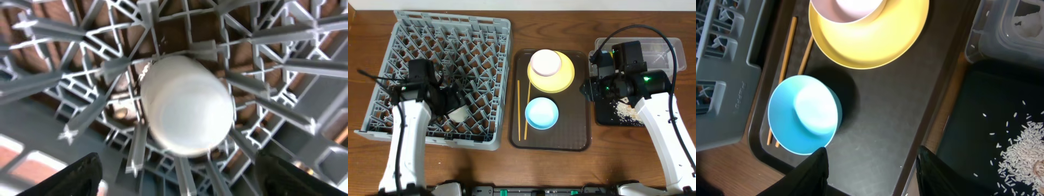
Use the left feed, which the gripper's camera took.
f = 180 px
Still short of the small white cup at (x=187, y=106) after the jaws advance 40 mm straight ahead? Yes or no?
No

